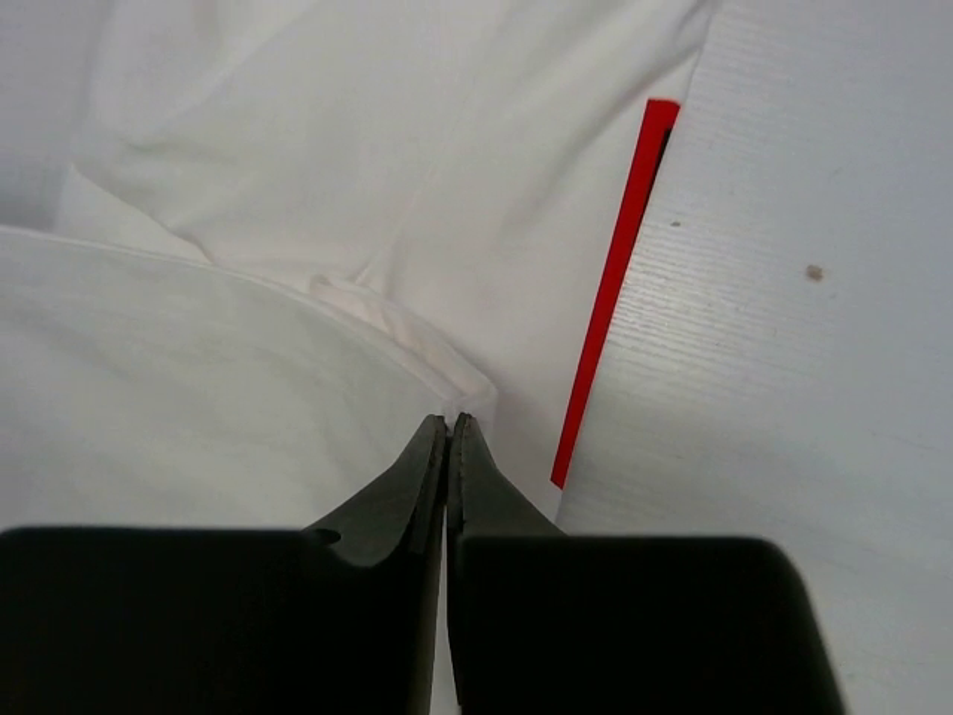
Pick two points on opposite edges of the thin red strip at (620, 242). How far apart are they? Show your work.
True size ~ 15.5 cm
Opposite edges: (550, 472), (664, 100)
Apparent size = sqrt((664 - 550)**2 + (472 - 100)**2) = 389 px
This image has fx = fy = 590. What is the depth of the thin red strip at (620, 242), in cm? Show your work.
Distance from the camera = focal length * true size / apparent size = 590 * 15.5 / 389 = 23.5 cm
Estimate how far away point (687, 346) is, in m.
0.231
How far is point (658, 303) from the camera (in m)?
0.232
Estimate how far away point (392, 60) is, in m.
0.245
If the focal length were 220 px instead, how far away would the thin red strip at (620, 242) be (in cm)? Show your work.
Distance from the camera = focal length * true size / apparent size = 220 * 15.5 / 389 = 8.8 cm
